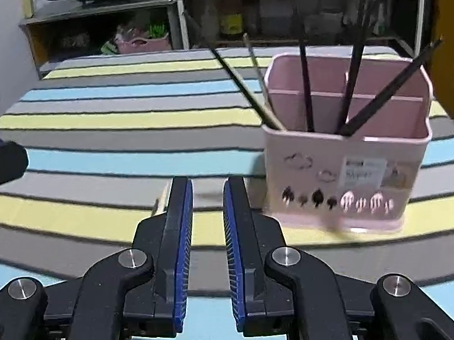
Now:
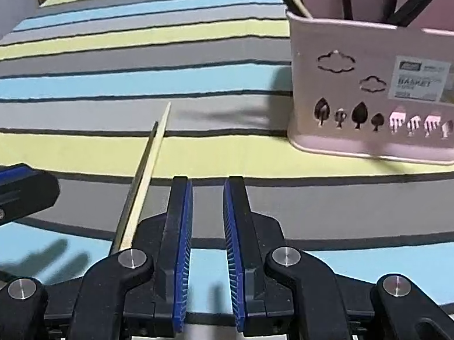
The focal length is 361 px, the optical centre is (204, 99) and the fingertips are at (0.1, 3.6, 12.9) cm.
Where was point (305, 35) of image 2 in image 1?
[274, 142]
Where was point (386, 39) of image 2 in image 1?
[335, 146]
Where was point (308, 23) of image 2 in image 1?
[277, 135]
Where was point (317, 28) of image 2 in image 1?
[284, 138]
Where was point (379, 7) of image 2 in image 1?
[334, 119]
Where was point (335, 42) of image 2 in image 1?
[297, 148]
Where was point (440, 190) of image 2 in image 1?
[384, 253]
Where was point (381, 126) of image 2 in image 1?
[334, 205]
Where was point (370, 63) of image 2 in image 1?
[324, 161]
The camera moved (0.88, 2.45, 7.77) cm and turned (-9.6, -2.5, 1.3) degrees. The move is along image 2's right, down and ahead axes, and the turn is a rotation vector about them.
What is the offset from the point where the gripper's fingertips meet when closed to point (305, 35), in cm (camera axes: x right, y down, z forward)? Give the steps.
Same point in image 1: (274, 142)
Lens distortion: too large to triangulate
Estimated depth: about 21.1 cm
Right of the camera: about 6.1 cm
Down from the camera: about -3.9 cm
Offset = (right, down, depth) - fingertips = (6.1, -3.9, 21.1) - (0.1, 3.6, 12.9) = (6.0, -7.5, 8.2) cm
If I closed now, would that point be between the fingertips? no
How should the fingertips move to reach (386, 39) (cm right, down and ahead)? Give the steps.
Same point in image 1: (335, 146)
Lens distortion: too large to triangulate
Estimated depth: about 19.0 cm
Right of the camera: about 10.7 cm
Down from the camera: about -3.5 cm
Offset = (right, down, depth) - fingertips = (10.7, -3.5, 19.0) - (0.1, 3.6, 12.9) = (10.6, -7.1, 6.1) cm
If I closed now, would that point be between the fingertips? no
